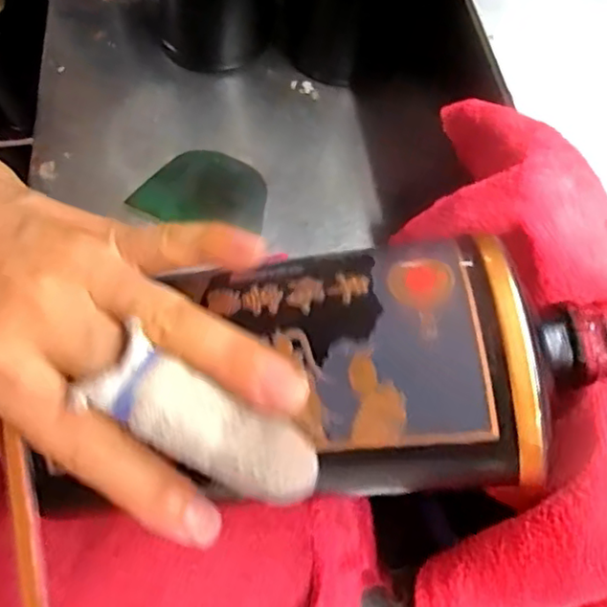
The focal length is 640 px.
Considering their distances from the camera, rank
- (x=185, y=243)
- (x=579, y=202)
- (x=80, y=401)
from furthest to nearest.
(x=579, y=202) → (x=185, y=243) → (x=80, y=401)

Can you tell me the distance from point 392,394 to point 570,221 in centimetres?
8.9

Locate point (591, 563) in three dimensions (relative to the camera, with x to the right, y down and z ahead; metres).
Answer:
(0.079, 0.069, 0.203)

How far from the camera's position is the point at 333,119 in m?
0.405

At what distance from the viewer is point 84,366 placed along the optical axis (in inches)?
7.36

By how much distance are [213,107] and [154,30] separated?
0.087 m

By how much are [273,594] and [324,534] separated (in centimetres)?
2.8

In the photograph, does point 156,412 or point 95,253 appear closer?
point 156,412

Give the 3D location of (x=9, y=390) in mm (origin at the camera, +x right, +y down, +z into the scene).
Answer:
(-84, 23, 185)

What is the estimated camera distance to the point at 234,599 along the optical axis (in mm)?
267

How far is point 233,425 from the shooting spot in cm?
18.3

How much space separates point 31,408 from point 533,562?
155 mm

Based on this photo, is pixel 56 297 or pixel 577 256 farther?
pixel 577 256

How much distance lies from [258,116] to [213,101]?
33 millimetres

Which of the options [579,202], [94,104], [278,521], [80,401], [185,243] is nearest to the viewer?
[80,401]

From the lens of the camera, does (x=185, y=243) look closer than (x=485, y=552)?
Yes

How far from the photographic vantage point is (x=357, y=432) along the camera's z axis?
197 millimetres

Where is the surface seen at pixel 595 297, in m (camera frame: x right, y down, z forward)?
(0.096, -0.005, 0.221)

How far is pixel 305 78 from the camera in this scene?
1.383 ft

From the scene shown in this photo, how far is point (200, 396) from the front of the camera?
0.605 ft

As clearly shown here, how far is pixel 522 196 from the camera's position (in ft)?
0.745

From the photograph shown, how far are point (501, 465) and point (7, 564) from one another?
0.187m

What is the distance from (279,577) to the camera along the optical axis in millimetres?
270
